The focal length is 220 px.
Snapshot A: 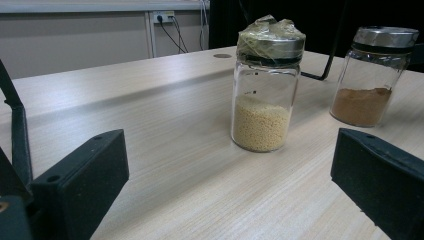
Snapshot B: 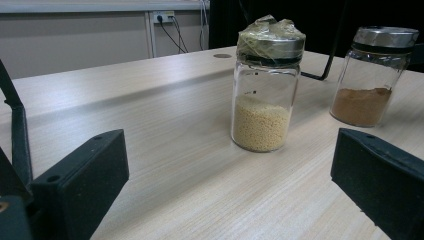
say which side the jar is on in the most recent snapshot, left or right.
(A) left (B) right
B
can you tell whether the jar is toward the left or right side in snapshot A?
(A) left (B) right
B
